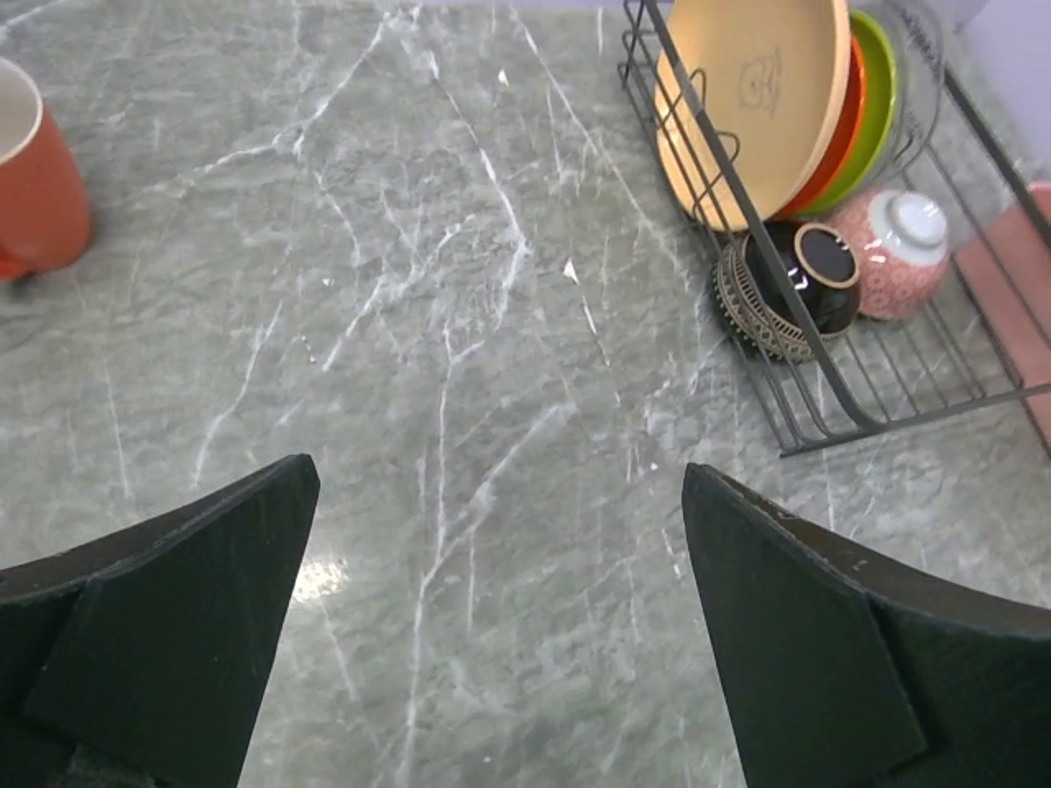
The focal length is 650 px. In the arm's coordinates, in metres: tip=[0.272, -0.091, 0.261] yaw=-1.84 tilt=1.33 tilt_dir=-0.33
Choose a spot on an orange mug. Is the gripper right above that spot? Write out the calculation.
Orange mug: at (45, 214)
Spot straight below the gripper: (403, 607)
Offset right in the picture ≈ -0.221 m
Offset up in the picture ≈ 0.192 m
Picture right, in the arm's axes = (cos(yaw), sin(yaw)) = (cos(-1.84), sin(-1.84)) = (-0.266, -0.964)
Picture up, in the arm's axes = (-sin(yaw), cos(yaw)) = (0.964, -0.266)
Move = offset right × picture right + offset up × picture up = -0.221 × (-0.266, -0.964) + 0.192 × (0.964, -0.266) = (0.244, 0.162) m
Target = tip + move = (0.272, -0.091) + (0.244, 0.162) = (0.516, 0.071) m
Distance to move = √(0.244² + 0.162²) = 0.293 m
Lined up (within 0.02 m)? 0.293 ≥ 0.02, so no
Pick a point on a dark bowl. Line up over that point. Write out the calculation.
Dark bowl: at (815, 255)
Spot straight below the gripper: (403, 607)
Offset right in the picture ≈ 0.250 m
Offset up in the picture ≈ 0.232 m
Picture right, in the arm's axes = (cos(yaw), sin(yaw)) = (cos(-1.84), sin(-1.84)) = (-0.266, -0.964)
Picture up, in the arm's axes = (-sin(yaw), cos(yaw)) = (0.964, -0.266)
Move = offset right × picture right + offset up × picture up = 0.250 × (-0.266, -0.964) + 0.232 × (0.964, -0.266) = (0.157, -0.303) m
Target = tip + move = (0.272, -0.091) + (0.157, -0.303) = (0.429, -0.394) m
Distance to move = √(0.157² + (-0.303)²) = 0.341 m
Already lined up (within 0.02 m)? 0.341 ≥ 0.02, so no
